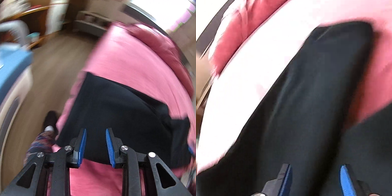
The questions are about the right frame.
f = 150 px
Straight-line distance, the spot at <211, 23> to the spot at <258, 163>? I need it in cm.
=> About 170.8cm apart.
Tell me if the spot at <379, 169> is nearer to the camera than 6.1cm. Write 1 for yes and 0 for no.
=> 0
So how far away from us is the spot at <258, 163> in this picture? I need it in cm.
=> About 21.6cm from the camera.
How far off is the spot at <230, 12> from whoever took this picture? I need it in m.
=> Close to 0.878m.
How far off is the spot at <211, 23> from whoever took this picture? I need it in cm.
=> Somewhere near 135.5cm.
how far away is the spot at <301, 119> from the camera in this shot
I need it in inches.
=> It's roughly 7.6in from the lens.
